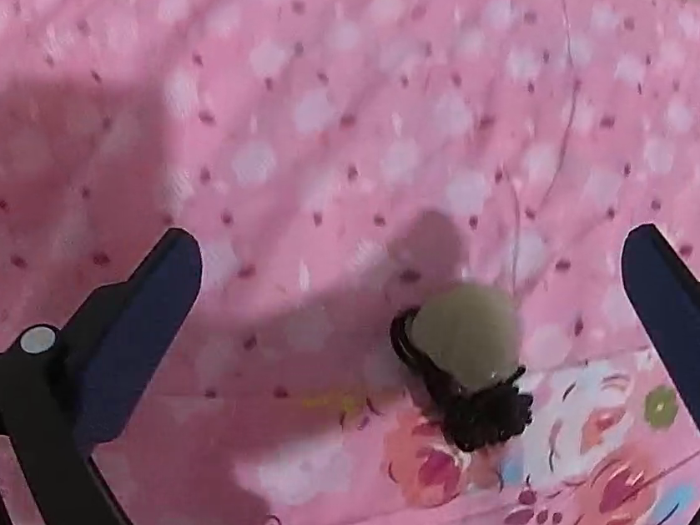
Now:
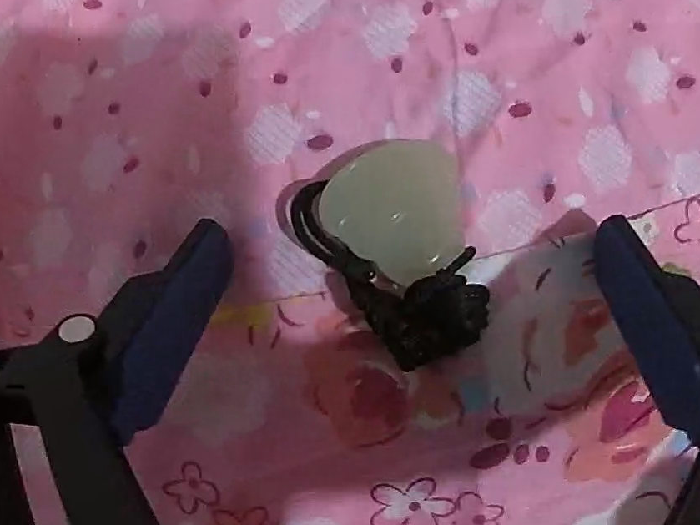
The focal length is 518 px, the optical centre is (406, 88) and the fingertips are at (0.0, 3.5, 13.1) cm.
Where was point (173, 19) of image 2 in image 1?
[285, 150]
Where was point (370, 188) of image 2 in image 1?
[451, 317]
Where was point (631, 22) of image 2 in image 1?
[650, 200]
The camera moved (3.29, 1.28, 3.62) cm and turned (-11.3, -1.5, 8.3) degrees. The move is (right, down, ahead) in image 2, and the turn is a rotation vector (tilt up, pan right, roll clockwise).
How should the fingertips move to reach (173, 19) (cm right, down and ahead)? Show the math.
Match in image 1: (285, 150)
Lens distortion: too large to triangulate
Depth ≈ 14.2 cm
Right of the camera ≈ -7.0 cm
Down from the camera ≈ -2.1 cm
Offset = (right, down, depth) − fingertips = (-7.0, -2.1, 14.2) − (0.0, 3.5, 13.1) = (-7.0, -5.6, 1.1) cm
Would closing now pinch that exact spot? no
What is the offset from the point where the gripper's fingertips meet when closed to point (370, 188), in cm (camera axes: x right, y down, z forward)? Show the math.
Match in image 1: (451, 317)
Lens distortion: large, but it mostly cancels out here
Without the rotation = (451, 317) rotated by (11.3, 1.5, -8.3) degrees = (485, 195)
Parallax in x = 485 − 370 = 115 px
Pixels from centre = 485 − 406 = 79 px
Depth = (focal length × move right − pixels from centre × move ahead) / parallax = (518 × 3.29 − 79 × 3.62) / 115 = (1704.22 − 285.98) / 115 = 1418.24 / 115 = 12.3 cm
Right of the camera = (x − centre x) × depth / focal length = (370 − 406) × 12.3 / 518 = -0.9 cm
Down from the camera = (y − centre y) × depth / focal length = (188 − 88) × 12.3 / 518 = 2.4 cm
Offset = (right, down, depth) − fingertips = (-0.9, 2.4, 12.3) − (0.0, 3.5, 13.1) = (-0.9, -1.1, -0.8) cm
Would closing now pinch that exact spot? maybe
